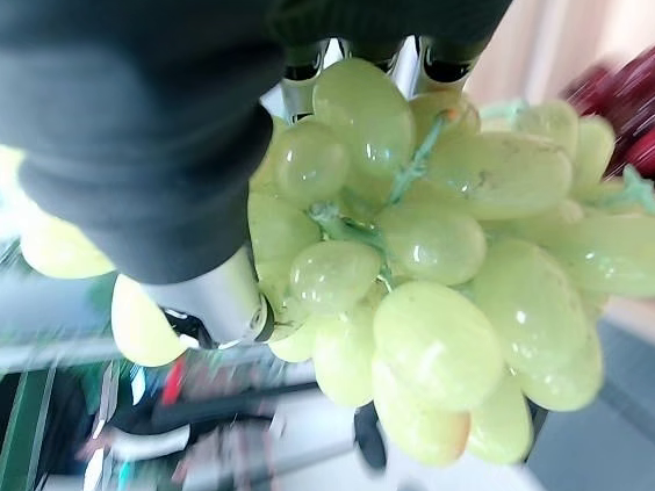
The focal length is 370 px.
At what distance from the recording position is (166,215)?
0.061 m

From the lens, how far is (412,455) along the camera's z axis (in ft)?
0.356

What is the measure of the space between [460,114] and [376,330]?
6.7 centimetres

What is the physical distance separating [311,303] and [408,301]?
2.7cm

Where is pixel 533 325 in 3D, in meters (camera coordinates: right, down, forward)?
(0.053, 0.021, 0.096)

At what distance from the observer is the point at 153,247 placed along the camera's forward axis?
6.7 cm

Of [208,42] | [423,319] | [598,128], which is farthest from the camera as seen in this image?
[598,128]

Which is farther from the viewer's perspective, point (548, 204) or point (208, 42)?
point (548, 204)

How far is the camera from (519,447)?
11.3 cm

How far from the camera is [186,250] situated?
0.228 feet

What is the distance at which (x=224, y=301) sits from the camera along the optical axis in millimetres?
85

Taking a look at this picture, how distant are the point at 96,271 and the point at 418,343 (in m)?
0.106

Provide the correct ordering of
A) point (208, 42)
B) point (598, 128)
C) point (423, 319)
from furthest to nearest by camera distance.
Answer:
point (598, 128) > point (423, 319) > point (208, 42)

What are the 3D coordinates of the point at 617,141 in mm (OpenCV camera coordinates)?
(197, -71, 257)

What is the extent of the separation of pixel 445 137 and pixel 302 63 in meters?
0.052

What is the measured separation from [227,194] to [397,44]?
8.0 centimetres

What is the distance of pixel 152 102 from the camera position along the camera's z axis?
46 millimetres

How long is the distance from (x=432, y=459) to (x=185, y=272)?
88 mm

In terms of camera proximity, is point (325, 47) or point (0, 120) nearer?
point (0, 120)

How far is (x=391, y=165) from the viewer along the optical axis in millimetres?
107

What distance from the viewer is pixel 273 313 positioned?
11.1 cm

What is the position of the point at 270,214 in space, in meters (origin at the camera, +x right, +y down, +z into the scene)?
(-0.018, -0.010, 0.114)
